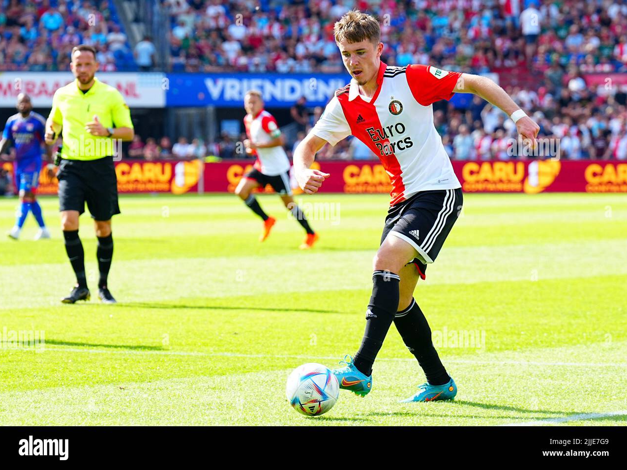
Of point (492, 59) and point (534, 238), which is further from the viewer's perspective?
point (492, 59)

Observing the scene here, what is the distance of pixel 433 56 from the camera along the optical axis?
36874mm

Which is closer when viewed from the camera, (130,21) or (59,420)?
(59,420)

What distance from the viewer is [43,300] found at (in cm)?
999

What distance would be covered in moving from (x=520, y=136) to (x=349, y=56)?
3.59 feet

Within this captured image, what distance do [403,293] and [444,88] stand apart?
1.24 meters

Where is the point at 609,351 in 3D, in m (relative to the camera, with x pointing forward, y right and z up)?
(7.37, 2.30, -0.90)

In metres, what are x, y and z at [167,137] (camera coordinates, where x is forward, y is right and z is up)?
(34.88, -5.36, 3.57)

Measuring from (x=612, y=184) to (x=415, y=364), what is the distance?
92.3ft

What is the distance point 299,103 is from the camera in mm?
34625

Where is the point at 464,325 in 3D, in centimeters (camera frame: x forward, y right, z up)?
(861, 137, -82)

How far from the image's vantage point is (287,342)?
304 inches

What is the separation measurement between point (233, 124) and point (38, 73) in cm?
770

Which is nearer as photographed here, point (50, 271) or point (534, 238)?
point (50, 271)

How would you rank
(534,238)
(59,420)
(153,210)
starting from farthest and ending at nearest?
1. (153,210)
2. (534,238)
3. (59,420)

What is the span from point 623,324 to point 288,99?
27593 mm

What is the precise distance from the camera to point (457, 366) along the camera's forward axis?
22.4 ft

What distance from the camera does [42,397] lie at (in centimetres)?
561

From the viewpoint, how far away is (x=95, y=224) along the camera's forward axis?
32.0 ft

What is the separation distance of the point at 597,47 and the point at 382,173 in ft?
36.8

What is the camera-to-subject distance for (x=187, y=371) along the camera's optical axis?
6.50 meters

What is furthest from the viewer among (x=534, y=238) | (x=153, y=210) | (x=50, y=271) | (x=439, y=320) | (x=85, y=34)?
(x=85, y=34)

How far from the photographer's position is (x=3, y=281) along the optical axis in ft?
37.7
